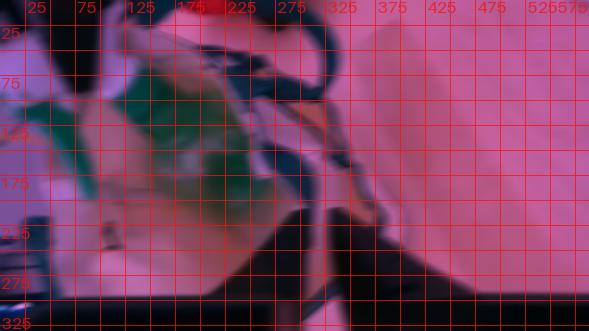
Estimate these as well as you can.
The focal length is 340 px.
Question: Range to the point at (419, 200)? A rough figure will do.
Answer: 0.23 meters

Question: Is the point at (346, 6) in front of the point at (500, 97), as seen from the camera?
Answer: Nope

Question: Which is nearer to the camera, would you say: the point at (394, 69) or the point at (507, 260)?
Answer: The point at (507, 260)

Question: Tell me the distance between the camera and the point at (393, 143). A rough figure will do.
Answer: 0.24 meters

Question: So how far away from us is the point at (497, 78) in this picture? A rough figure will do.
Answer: 0.22 meters

